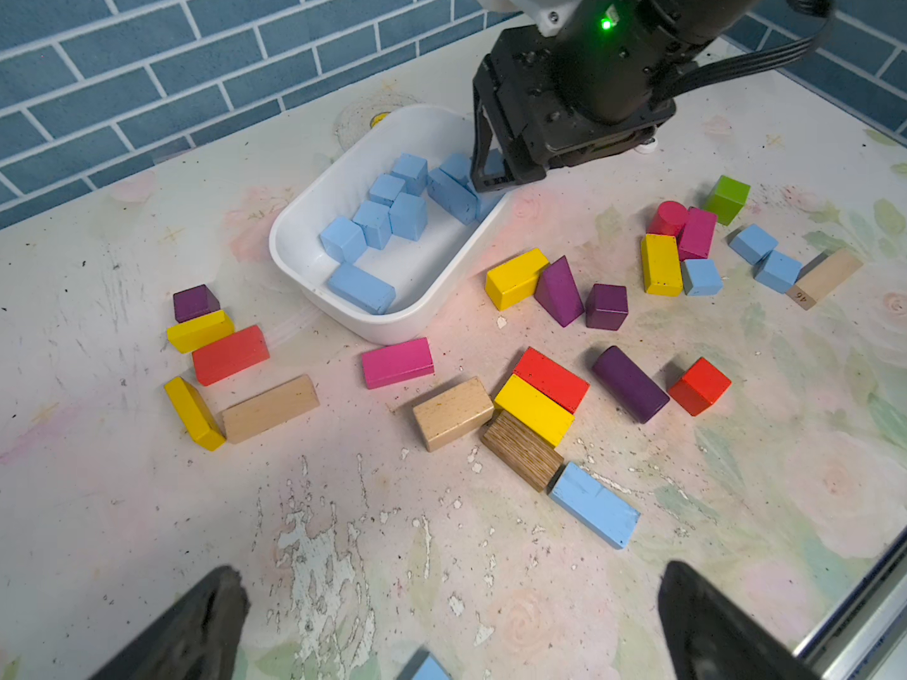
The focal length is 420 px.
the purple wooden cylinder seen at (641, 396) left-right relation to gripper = right
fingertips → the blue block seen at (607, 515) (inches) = 10.1
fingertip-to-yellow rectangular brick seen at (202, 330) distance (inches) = 14.2
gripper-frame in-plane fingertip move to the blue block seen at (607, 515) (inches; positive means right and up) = 4.6, -6.5
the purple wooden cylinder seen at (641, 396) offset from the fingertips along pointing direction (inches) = 8.5
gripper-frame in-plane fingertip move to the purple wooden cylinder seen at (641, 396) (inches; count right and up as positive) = 6.0, -4.4
